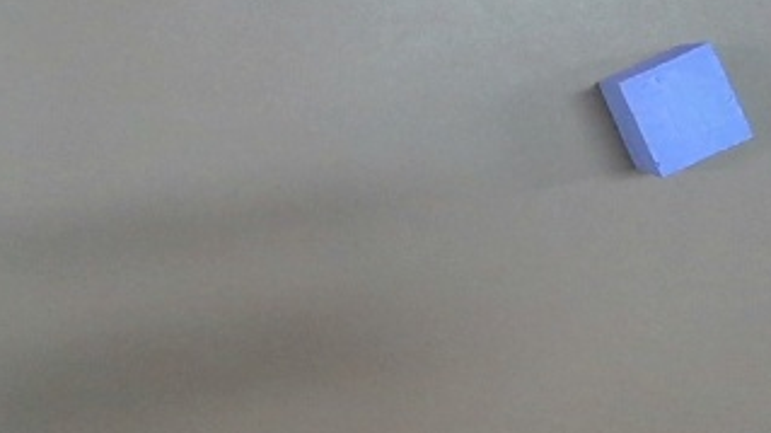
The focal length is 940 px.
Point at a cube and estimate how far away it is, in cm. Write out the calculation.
Position in the image: (673, 105)
Edge pixels: (622, 134), (730, 85)
Size in the image = sqrt((730 - 622)^2 + (134 - 85)^2) = 119 px
Actual size: about 6.7 cm
Distance from the camera = focal length * actual size / size in the image = 940 * 6.7 / 119 = 52.9 cm
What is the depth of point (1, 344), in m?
0.620
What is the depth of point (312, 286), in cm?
61.4
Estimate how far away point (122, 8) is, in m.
0.591
